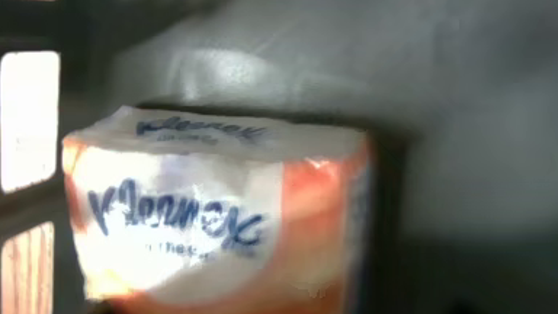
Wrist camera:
**Work out how far the spot at pixel column 195, row 268 is from the camera's viewpoint.**
Somewhere near 3.0in.

**Work out how far the spot at pixel column 419, row 170 is from the camera's viewpoint.**
Somewhere near 3.7in.

**Work out how far the spot at pixel column 150, row 103 is from the camera's viewpoint.**
Somewhere near 4.0in.

**Work out how far the spot at pixel column 115, row 53 is from the camera's viewpoint.**
Somewhere near 3.9in.

**Work out how far the spot at pixel column 349, row 276 is from the camera's viewpoint.**
Somewhere near 3.1in.

**Work out how far the spot at pixel column 153, row 117 is from the camera's viewpoint.**
Somewhere near 3.6in.

**Say the depth of the spot at pixel column 384, row 228.**
Close to 3.9in.

**Give the 3D distance separating the spot at pixel column 349, row 276 and the spot at pixel column 153, row 117.**
Around 1.9in, point to point.

